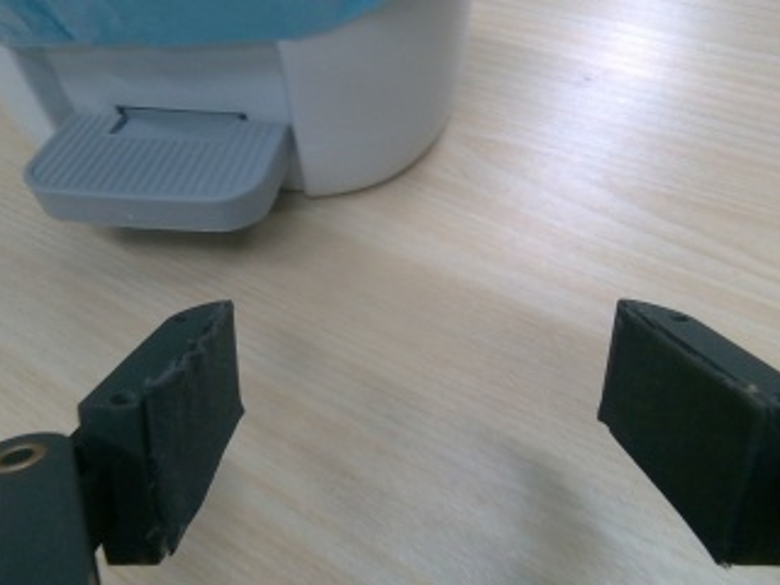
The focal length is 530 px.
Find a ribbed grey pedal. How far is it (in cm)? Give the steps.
Pixel: (166, 169)
Edges: (31, 162), (284, 176)
Span in pixels = sqrt((284 - 31)^2 + (176 - 162)^2) = 253 px
Physical span ≈ 7.0 cm
Depth = focal length * physical span / span in pixels = 530 * 7.0 / 253 = 14.7 cm
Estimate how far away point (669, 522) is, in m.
0.113
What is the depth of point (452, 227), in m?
0.169
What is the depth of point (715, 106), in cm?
20.9
